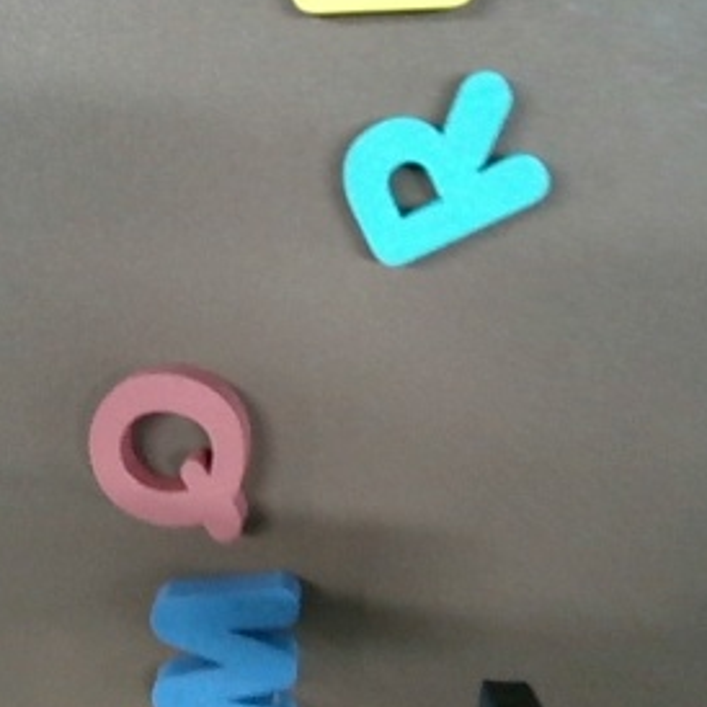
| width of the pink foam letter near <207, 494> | 0.032 meters |
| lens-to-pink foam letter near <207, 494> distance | 0.201 meters |
